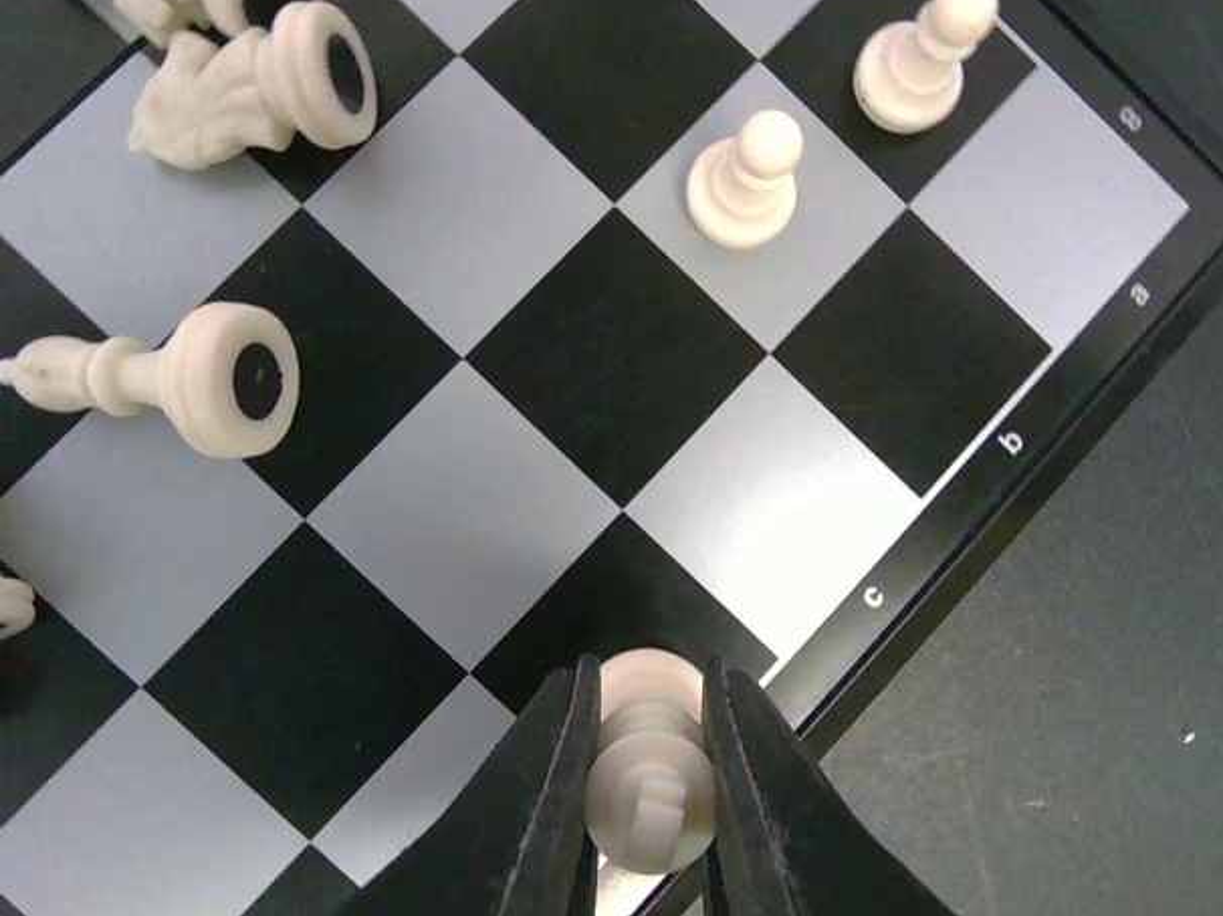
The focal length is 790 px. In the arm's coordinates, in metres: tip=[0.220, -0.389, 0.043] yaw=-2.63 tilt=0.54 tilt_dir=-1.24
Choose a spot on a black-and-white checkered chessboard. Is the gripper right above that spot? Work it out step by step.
Black-and-white checkered chessboard: pixel (590, 428)
Spot straight below the gripper: (654, 712)
Gap right in the image ≈ -0.009 m
Gap up in the image ≈ 0.036 m
Image right, in the arm's axes = (cos(yaw), sin(yaw)) = (cos(-2.63), sin(-2.63)) = (-0.872, -0.490)
Image up, in the arm's axes = (-sin(yaw), cos(yaw)) = (0.490, -0.872)
Move = gap right × image right + gap up × image up = -0.009 × (-0.872, -0.490) + 0.036 × (0.490, -0.872) = (0.025, -0.027) m
Goal = tip + move = (0.220, -0.389) + (0.025, -0.027) = (0.245, -0.416) m
Distance to move = √(0.025² + (-0.027)²) = 0.037 m
Lined up (within 0.02 m)? 0.037 ≥ 0.02, so no
